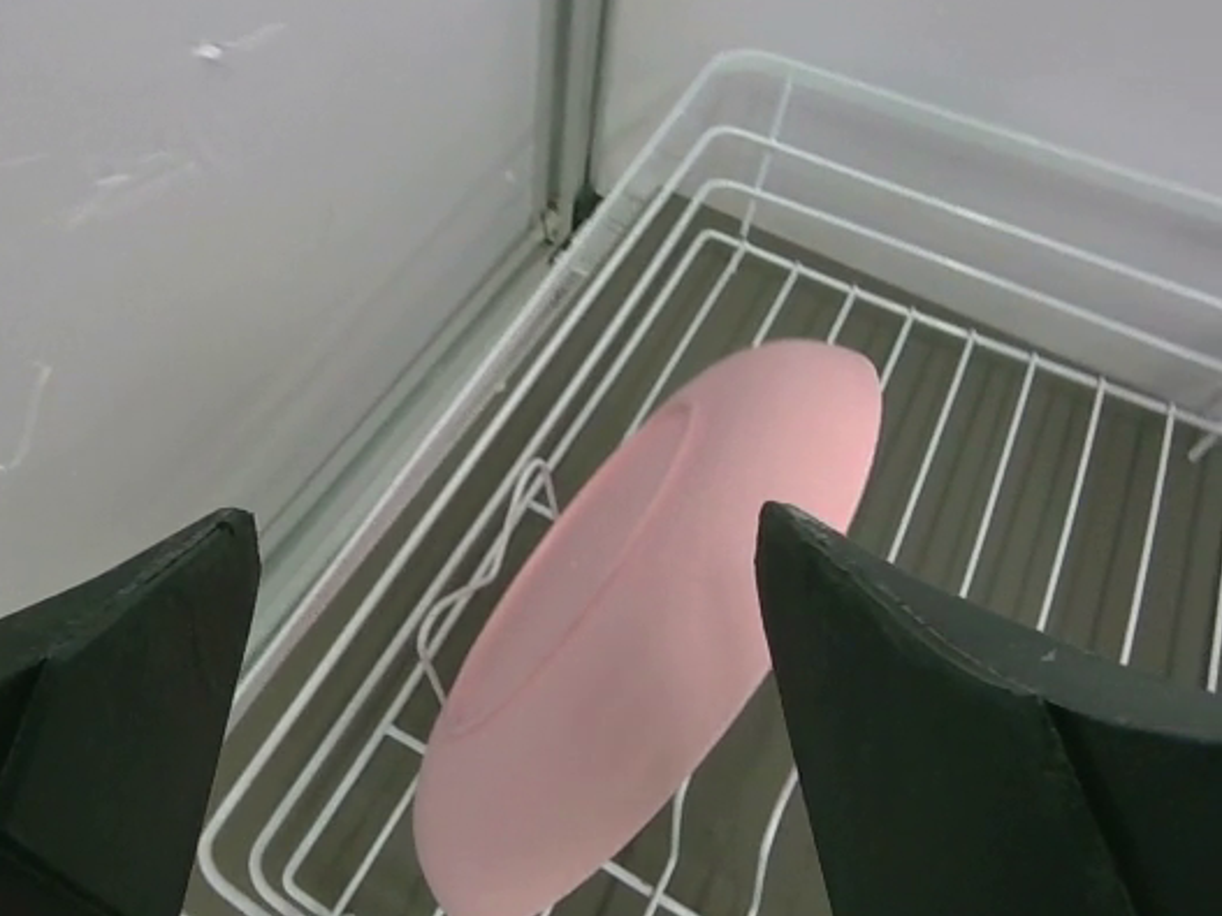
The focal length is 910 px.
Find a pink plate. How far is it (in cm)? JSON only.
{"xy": [620, 652], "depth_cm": 19.6}
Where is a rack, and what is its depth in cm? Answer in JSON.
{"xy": [1049, 485], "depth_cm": 40.8}
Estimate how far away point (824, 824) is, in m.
0.12
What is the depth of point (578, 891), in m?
0.32
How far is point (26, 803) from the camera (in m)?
0.08
